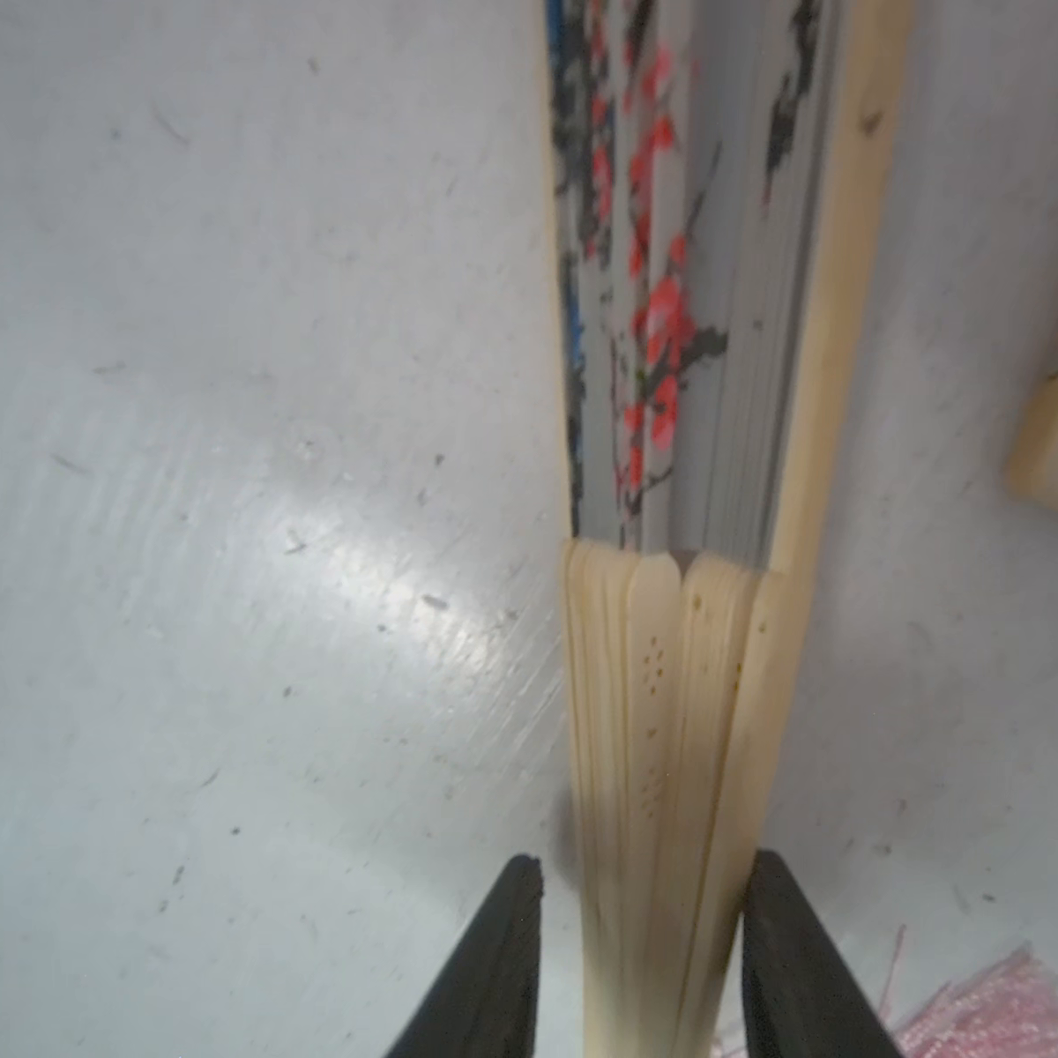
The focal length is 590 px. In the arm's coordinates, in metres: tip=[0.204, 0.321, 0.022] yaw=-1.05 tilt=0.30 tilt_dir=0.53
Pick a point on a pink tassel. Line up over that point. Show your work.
Pink tassel: at (1004, 1017)
Where the gripper would land: (585, 876)
Offset right in the image ≈ 0.077 m
Offset up in the image ≈ -0.031 m
Image right, in the arm's axes = (cos(yaw), sin(yaw)) = (cos(-1.05), sin(-1.05)) = (0.498, -0.867)
Image up, in the arm's axes = (-sin(yaw), cos(yaw)) = (0.867, 0.498)
Move = offset right * image right + offset up * image up = 0.077 * (0.498, -0.867) + (-0.031) * (0.867, 0.498) = (0.011, -0.082) m
Goal = tip + move = (0.204, 0.321) + (0.011, -0.082) = (0.215, 0.239) m
Length of the move = sqrt(0.011^2 + (-0.082)^2) = 0.083 m
Lined up to begin with (within 0.02 m)? 0.083 >= 0.02, so no
